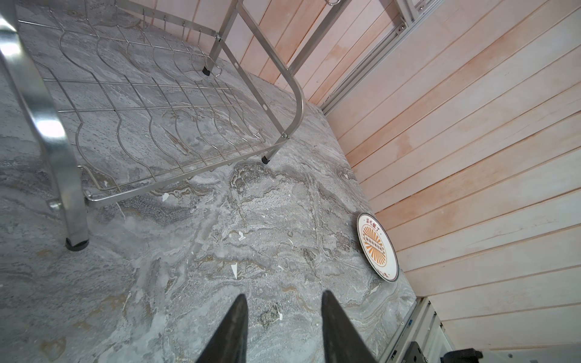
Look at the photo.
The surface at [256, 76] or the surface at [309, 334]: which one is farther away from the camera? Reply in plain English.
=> The surface at [256, 76] sits farther back.
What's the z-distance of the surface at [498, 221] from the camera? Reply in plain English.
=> I'd say 0.520m.
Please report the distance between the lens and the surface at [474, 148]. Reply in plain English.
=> Close to 0.548m.
